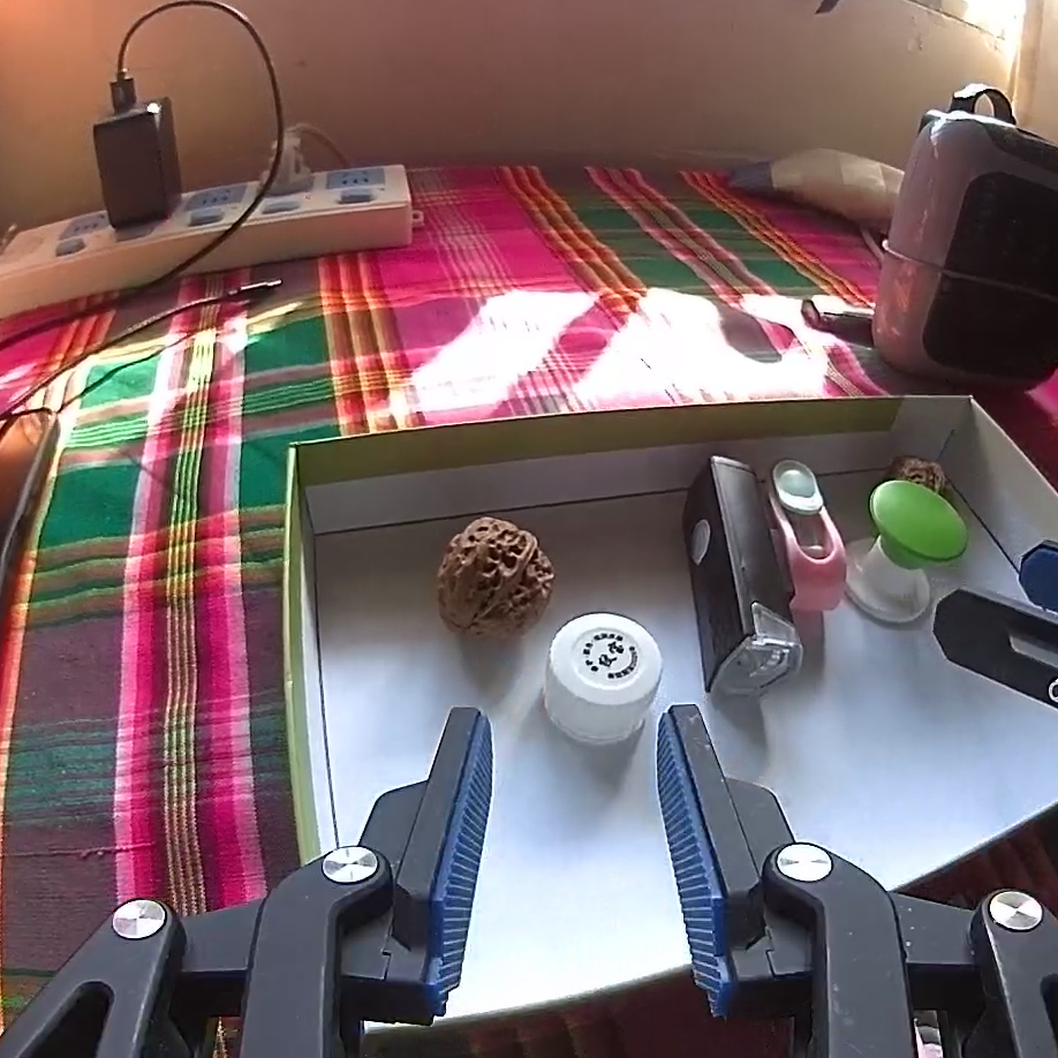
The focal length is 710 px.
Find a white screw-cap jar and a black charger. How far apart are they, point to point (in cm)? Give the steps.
White screw-cap jar: at (604, 675), depth ~ 16.1 cm
Black charger: at (140, 164), depth ~ 28.3 cm
Offset across the image ~ 33.0 cm
Depth offset = 28.3 - 16.1 = 12.2 cm
Distance = sqrt(offset across the image**2 + depth offset**2) = sqrt(33.0**2 + 12.2**2) = 35.2 cm
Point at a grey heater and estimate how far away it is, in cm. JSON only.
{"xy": [985, 272], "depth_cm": 26.0}
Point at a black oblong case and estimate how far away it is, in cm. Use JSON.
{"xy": [730, 572], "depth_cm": 17.8}
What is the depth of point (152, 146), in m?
0.278
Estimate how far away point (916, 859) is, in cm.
15.3
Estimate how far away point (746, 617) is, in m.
0.166
